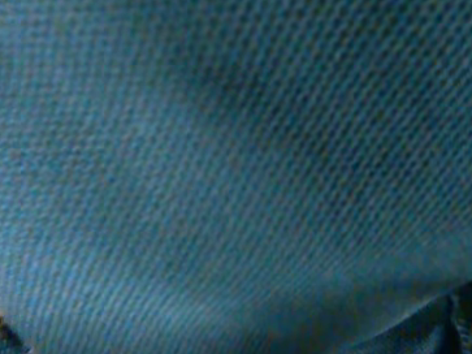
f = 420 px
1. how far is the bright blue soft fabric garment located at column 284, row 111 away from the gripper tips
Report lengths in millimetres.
roughly 49mm
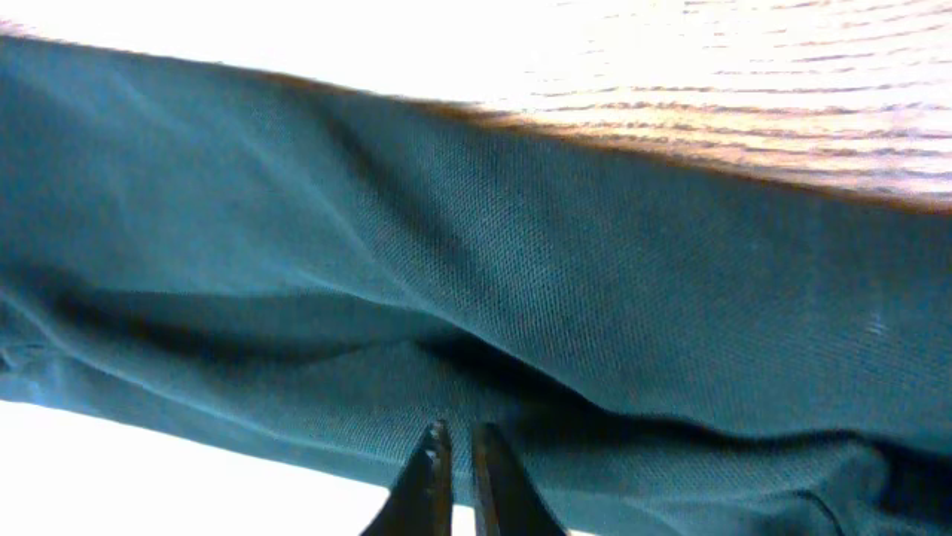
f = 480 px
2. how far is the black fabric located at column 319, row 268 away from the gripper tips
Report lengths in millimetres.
roughly 76mm
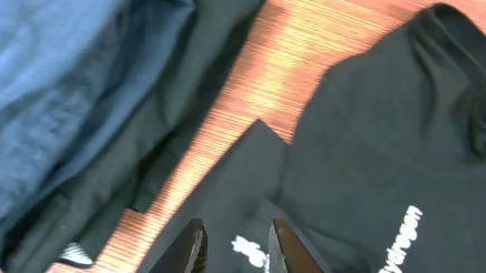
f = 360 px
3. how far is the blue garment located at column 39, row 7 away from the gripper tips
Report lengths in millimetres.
roughly 165mm
